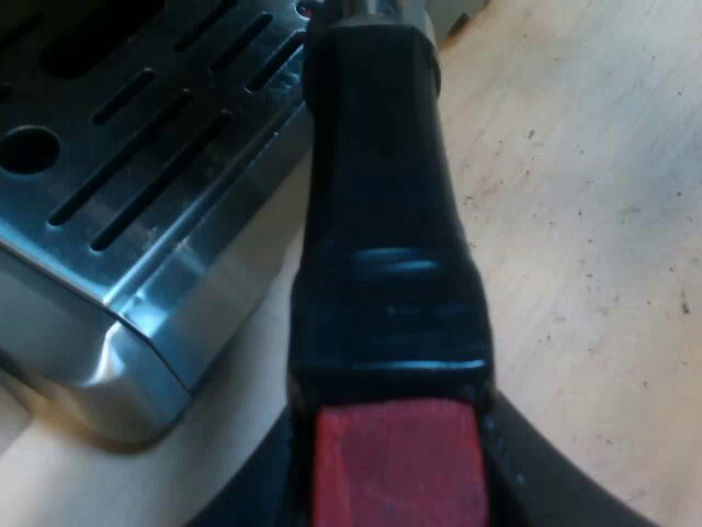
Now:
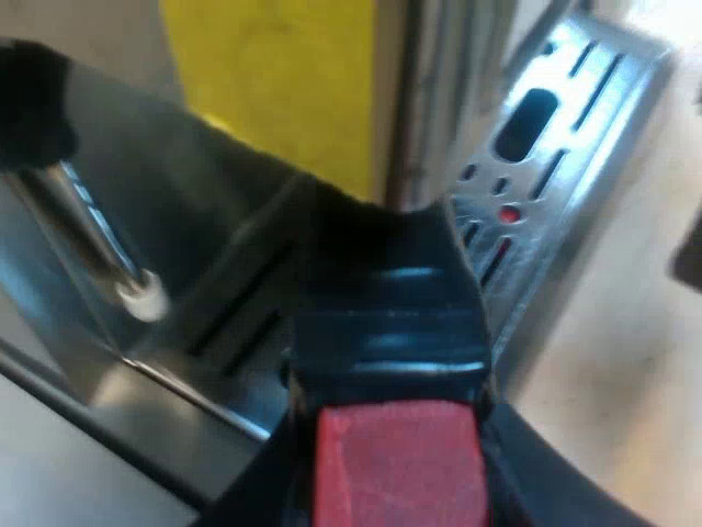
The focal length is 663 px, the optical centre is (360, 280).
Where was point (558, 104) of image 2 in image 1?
out of view
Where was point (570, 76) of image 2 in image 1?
out of view
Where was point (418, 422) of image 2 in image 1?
moved
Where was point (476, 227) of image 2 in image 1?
[271, 17]
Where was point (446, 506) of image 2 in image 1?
moved
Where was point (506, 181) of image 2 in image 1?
out of view
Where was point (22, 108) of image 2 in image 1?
out of view
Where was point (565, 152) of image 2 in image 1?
out of view
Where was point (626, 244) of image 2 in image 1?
[468, 78]
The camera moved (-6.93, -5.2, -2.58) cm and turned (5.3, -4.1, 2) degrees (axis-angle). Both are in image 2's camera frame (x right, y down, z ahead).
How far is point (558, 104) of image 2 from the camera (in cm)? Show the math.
Match in image 1: out of view, so can't triangulate
Estimated depth ≈ 33.7 cm
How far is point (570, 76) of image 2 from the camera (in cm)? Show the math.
Match in image 1: out of view, so can't triangulate
Estimated depth ≈ 34.9 cm
